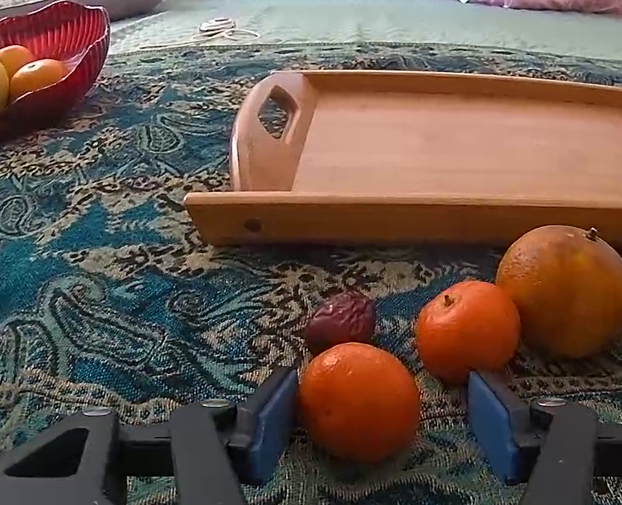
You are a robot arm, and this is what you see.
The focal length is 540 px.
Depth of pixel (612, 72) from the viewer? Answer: Around 58.8 cm
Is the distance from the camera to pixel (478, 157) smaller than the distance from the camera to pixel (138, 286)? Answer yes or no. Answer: No
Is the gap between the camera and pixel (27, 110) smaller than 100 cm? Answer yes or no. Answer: Yes
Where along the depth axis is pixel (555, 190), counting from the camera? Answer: Around 28.0 cm
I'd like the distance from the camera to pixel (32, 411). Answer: Around 16.1 cm
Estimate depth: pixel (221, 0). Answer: Around 142.3 cm
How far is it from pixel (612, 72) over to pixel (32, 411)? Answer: Around 69.8 cm
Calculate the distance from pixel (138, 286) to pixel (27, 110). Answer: Around 30.7 cm
